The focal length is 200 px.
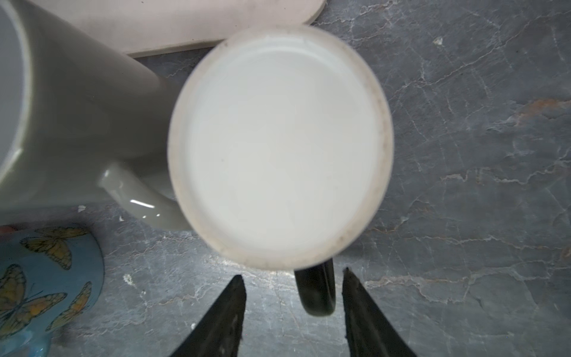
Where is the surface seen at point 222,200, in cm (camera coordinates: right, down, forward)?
(-2.1, 0.8, 6.3)

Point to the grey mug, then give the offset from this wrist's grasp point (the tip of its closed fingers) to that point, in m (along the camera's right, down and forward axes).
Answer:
(76, 124), offset (-0.076, -0.067, -0.024)

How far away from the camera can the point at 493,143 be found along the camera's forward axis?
5.19 inches

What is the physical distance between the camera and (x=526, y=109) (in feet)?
0.423

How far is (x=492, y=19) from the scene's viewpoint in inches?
5.29

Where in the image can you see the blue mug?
(46, 278)

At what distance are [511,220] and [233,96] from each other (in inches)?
7.09

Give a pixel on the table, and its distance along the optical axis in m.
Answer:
(464, 154), 0.135 m

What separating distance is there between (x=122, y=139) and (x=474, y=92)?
0.675 feet

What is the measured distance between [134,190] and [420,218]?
0.169 meters

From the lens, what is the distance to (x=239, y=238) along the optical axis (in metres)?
0.063

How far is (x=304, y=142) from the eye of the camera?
0.062m

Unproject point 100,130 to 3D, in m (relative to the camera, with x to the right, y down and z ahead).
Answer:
(-0.074, -0.016, 0.078)

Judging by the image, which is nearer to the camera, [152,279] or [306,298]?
[306,298]

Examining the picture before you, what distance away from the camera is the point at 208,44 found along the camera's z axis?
6.85 inches

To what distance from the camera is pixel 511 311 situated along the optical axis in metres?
0.128

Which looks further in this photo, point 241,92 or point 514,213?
point 514,213

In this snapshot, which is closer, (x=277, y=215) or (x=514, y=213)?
(x=277, y=215)

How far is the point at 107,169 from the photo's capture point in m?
0.084

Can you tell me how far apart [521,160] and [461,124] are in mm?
41

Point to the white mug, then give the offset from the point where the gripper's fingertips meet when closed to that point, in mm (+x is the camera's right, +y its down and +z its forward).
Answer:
(279, 145), offset (-4, -59, -32)
